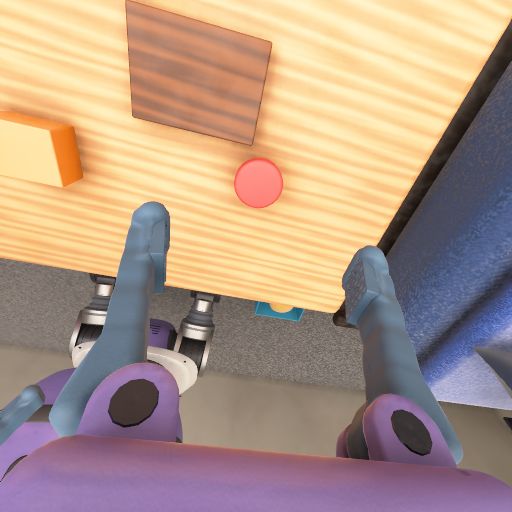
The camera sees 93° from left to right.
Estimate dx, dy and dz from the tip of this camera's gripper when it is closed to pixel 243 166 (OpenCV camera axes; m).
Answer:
(-0.018, -0.091, 0.125)

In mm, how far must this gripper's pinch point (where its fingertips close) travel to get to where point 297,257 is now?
242

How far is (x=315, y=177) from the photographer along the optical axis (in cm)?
30.1

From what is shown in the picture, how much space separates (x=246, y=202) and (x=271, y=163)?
0.05m

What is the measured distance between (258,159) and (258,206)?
5.2 centimetres

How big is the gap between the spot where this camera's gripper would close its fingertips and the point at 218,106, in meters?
0.19

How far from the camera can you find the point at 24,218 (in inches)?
13.29

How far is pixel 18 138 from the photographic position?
9.56 inches

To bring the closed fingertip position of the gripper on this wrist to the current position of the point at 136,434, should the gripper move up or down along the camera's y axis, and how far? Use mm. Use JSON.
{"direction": "down", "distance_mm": 40}

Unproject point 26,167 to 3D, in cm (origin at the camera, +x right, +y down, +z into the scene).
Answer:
(-24.7, -9.5, 25.9)

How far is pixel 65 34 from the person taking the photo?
0.23 m

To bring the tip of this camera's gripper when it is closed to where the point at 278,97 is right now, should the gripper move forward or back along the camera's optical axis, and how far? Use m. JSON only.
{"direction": "forward", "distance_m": 0.119}

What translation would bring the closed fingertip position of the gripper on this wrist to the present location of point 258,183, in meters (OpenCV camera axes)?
(-0.001, -0.075, 0.134)

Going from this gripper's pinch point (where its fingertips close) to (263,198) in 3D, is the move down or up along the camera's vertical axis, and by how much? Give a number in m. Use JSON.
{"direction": "up", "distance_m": 0.061}

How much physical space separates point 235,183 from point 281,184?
5.2 cm

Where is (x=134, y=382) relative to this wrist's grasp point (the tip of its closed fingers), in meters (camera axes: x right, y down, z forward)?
(-0.031, 0.033, -0.083)

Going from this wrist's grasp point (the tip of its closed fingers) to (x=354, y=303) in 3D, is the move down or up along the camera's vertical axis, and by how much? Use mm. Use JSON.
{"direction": "down", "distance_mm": 28}

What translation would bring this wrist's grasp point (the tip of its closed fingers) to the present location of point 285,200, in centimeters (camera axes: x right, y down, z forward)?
(3.5, -6.8, 18.3)

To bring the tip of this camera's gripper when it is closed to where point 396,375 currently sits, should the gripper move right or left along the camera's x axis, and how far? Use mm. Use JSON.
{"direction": "right", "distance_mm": 39}

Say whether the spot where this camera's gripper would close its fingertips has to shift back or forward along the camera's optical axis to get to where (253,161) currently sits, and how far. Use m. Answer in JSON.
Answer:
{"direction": "forward", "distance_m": 0.122}
